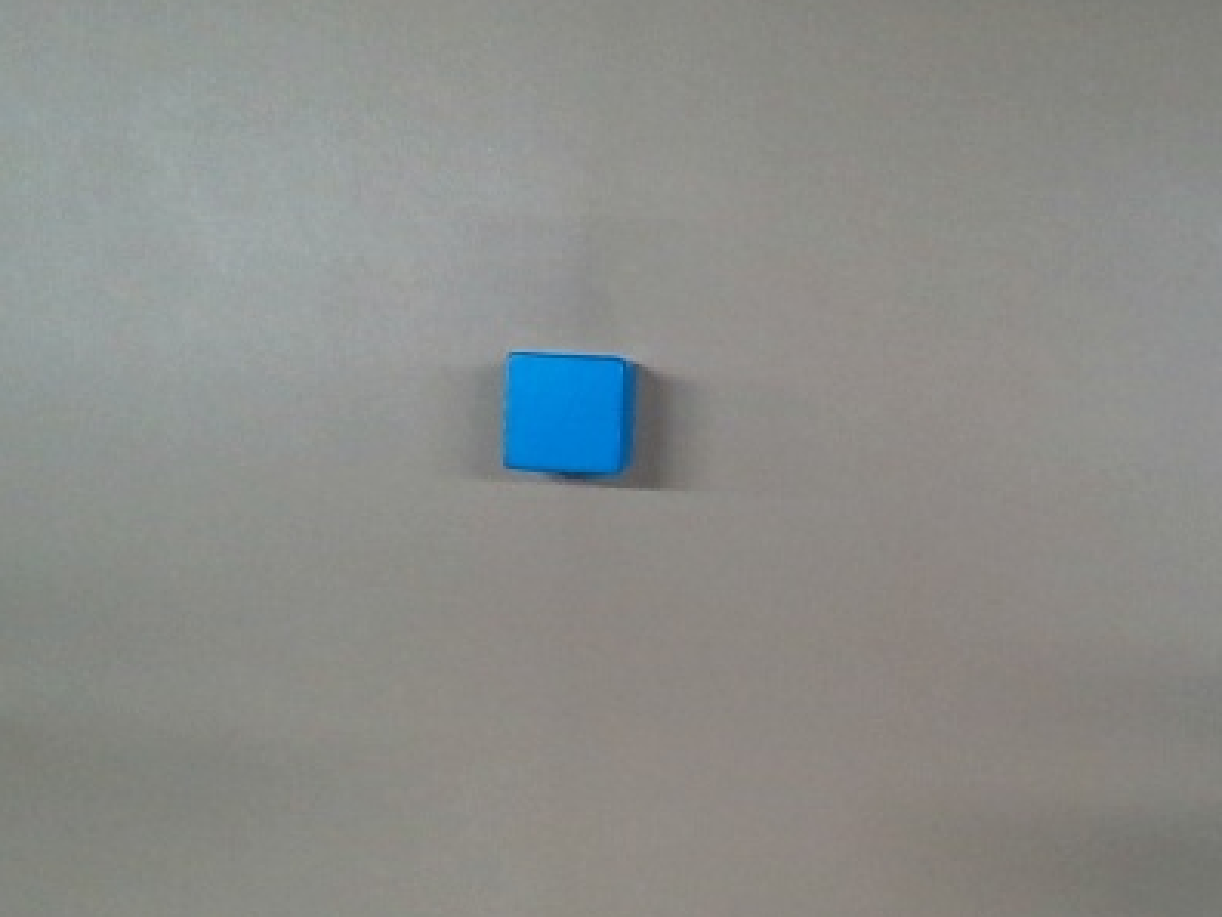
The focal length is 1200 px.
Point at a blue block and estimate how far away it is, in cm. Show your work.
Location: (566, 424)
Endpoints: (508, 411), (631, 416)
Size in pixels = sqrt((631 - 508)**2 + (416 - 411)**2) = 123 px
Real size ~ 5.1 cm
Depth = focal length * real size / size in pixels = 1200 * 5.1 / 123 = 49.8 cm
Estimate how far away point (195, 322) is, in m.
0.547
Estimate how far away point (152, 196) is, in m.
0.540
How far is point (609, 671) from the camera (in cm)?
56.1
